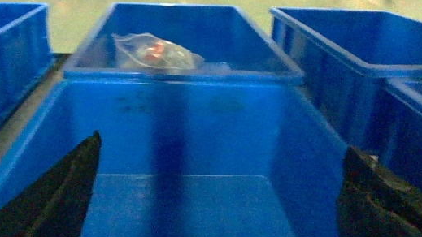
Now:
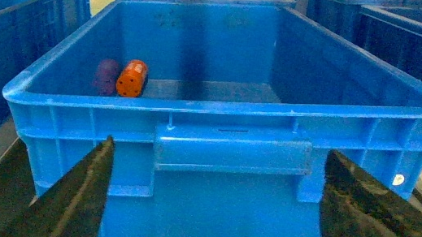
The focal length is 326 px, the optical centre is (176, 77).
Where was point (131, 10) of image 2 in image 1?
[84, 93]
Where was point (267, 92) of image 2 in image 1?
[265, 190]
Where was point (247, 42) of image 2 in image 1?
[240, 128]
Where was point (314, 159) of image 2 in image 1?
out of view
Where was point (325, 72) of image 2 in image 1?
out of view
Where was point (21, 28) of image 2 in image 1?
out of view
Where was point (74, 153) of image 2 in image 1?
out of view
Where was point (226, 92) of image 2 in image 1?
[213, 197]
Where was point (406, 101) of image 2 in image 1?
out of view
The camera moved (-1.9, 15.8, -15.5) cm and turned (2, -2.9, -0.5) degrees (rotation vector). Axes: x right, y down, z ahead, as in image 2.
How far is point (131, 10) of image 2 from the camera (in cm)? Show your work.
Same point in image 1: (84, 93)
Lens distortion: small
Without the rotation = (84, 93) rotated by (-2, 2.9, 0.5) degrees = (101, 103)
Shift in y = 103 - 10 = 93 px
Pixels from centre = 103 - 77 = 26 px
Depth = (focal length × move down - pixels from centre × move ahead) / shift = (326 × 15.8 - 26 × (-15.5)) / 93 = (5150.8 - (-403)) / 93 = 5553.8 / 93 = 59.7 cm
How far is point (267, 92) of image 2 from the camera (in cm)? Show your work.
Same point in image 1: (265, 190)
Lens distortion: small
Without the rotation = (265, 190) rotated by (-2, 2.9, 0.5) degrees = (283, 206)
Shift in y = 206 - 92 = 114 px
Pixels from centre = 206 - 77 = 129 px
Depth = (focal length × move down - pixels from centre × move ahead) / shift = (326 × 15.8 - 129 × (-15.5)) / 114 = (5150.8 - (-1999.5)) / 114 = 7150.3 / 114 = 62.7 cm
